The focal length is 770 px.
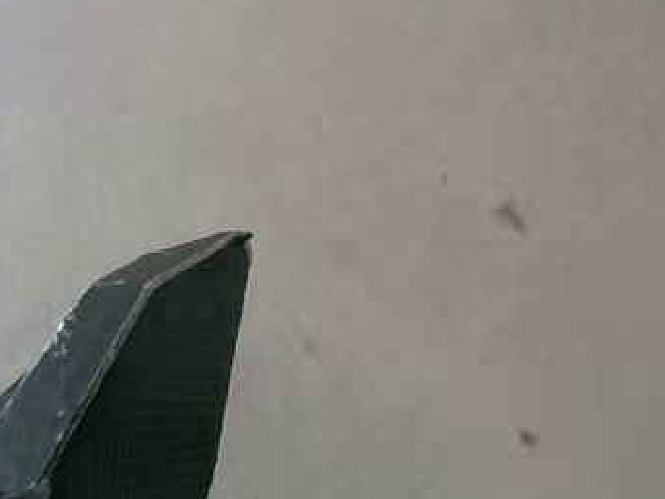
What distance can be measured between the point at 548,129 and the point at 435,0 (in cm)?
6.6

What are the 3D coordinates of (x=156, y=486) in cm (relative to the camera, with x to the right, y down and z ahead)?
(-1.6, 2.2, 7.6)

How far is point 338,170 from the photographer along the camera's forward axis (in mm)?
179

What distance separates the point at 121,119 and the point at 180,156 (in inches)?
0.89

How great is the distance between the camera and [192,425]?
0.085 m

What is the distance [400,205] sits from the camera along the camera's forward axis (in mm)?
170

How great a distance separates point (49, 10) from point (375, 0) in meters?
0.097

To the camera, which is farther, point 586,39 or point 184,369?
point 586,39

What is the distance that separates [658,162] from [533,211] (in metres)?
0.034

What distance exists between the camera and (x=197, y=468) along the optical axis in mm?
86

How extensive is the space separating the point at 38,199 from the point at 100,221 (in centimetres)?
1.8

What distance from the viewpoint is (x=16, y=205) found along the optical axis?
0.603 feet

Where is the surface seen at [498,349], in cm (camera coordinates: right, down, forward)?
(3.1, 1.9, 14.2)

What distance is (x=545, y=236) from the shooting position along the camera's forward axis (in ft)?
0.520

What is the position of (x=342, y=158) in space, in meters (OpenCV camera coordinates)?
(0.003, -0.021, 0.182)

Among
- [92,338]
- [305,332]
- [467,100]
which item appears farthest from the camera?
[467,100]

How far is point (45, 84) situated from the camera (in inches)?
8.41

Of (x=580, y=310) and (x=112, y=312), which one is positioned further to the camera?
(x=580, y=310)

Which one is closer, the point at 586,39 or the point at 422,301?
the point at 422,301

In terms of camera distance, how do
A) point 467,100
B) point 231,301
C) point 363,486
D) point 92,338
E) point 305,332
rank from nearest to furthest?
point 92,338 → point 231,301 → point 363,486 → point 305,332 → point 467,100

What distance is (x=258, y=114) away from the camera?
0.196m

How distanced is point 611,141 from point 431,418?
0.274ft

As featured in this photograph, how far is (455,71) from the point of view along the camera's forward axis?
0.654ft
